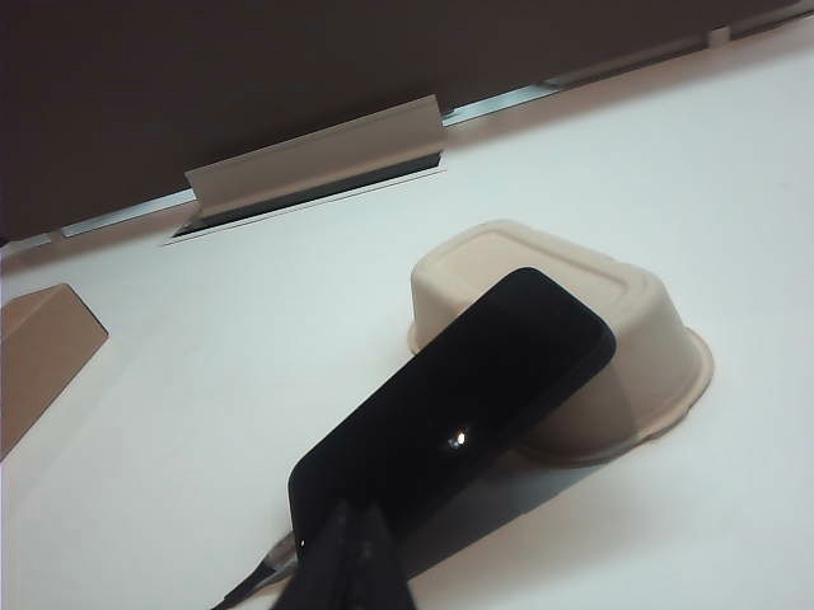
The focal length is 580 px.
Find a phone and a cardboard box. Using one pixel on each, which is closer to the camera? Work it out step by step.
Phone: at (527, 346), depth ≈ 24.8 cm
Cardboard box: at (52, 333), depth ≈ 51.0 cm
Compare the depths: 24.8 < 51.0
Answer: phone
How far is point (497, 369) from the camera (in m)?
0.249
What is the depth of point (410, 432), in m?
0.257
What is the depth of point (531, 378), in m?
0.234
